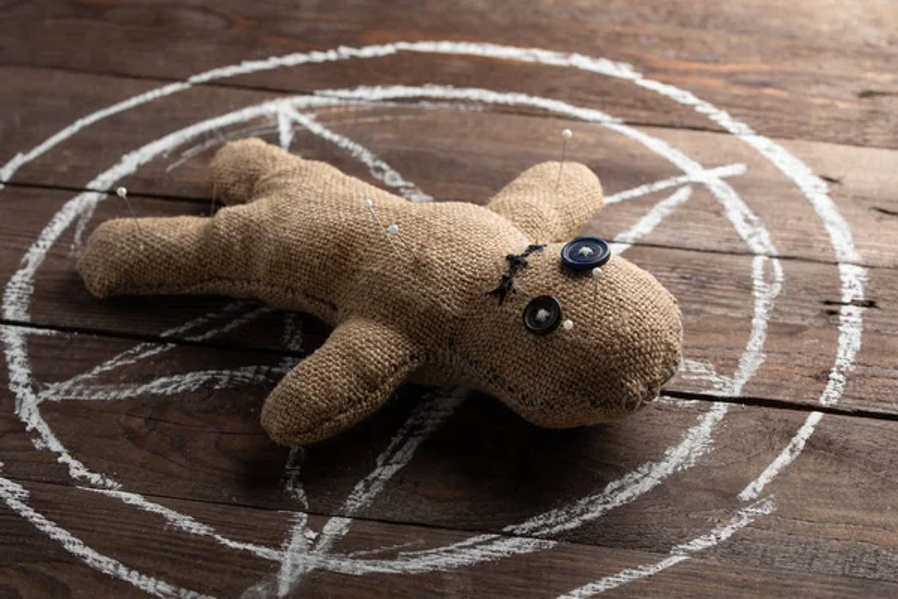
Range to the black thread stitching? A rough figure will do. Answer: Approximately 490 mm.
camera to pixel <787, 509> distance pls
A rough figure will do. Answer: Approximately 499 mm.
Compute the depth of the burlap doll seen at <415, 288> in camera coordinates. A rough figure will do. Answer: Approximately 496 mm.
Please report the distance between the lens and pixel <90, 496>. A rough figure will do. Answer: Approximately 506 mm.
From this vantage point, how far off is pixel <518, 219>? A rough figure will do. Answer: Approximately 532 mm.
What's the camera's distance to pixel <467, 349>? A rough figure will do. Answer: Approximately 493 mm.
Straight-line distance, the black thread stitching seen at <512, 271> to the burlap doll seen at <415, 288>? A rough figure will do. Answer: Approximately 34 mm.
